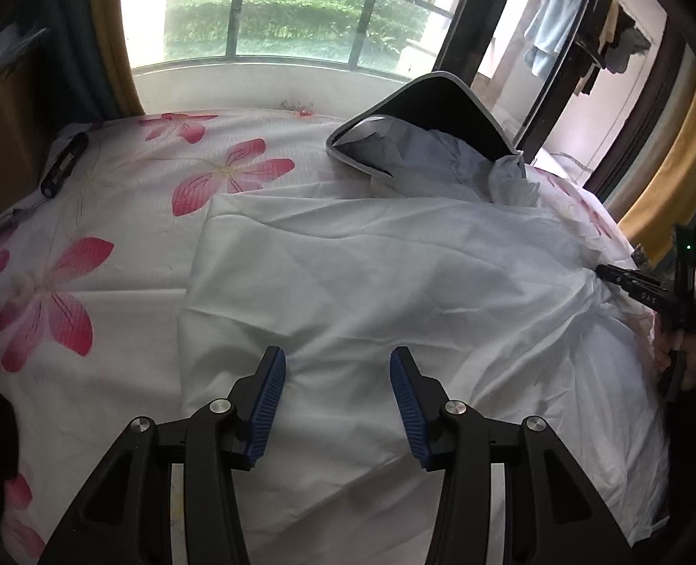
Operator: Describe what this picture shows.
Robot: A black gripper with blue pads is held over a plain white cloth spread on a floral sheet near a window, with another gripper holding the cloth's right side and a dark, open container with white fabric in it at the back.
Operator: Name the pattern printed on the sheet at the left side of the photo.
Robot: Pink flowers
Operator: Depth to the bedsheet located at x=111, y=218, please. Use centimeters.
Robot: 14.2 cm
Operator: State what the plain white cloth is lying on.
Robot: The plain white cloth is lying on a white sheet with pink flowers.
